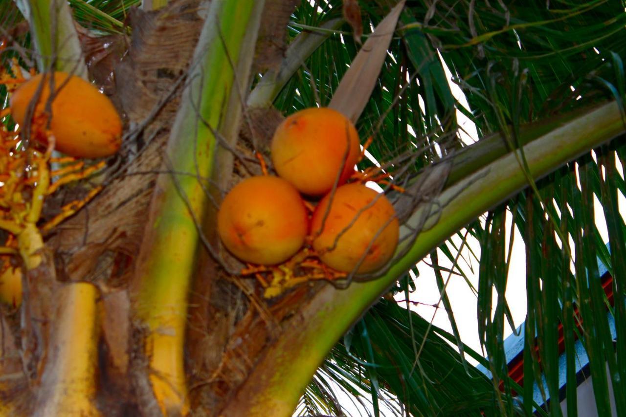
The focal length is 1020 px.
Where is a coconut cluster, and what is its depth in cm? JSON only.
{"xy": [313, 179], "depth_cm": 191.5}
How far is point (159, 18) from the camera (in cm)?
220.4
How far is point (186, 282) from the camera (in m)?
1.927
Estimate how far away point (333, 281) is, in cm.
199.8
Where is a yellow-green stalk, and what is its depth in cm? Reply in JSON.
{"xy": [71, 355], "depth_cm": 180.3}
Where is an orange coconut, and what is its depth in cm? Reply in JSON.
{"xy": [72, 116], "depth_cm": 193.1}
